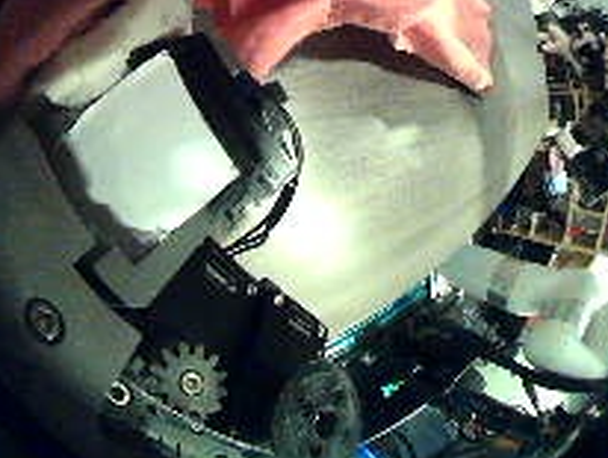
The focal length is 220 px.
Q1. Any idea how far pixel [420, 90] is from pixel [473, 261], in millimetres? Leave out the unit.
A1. 347

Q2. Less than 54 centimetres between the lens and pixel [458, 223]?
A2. yes

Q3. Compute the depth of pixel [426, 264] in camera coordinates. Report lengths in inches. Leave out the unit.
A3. 10.8

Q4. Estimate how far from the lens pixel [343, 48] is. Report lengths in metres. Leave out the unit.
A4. 0.135

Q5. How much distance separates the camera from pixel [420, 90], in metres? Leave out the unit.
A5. 0.175

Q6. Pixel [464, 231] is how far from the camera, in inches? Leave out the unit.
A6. 11.5

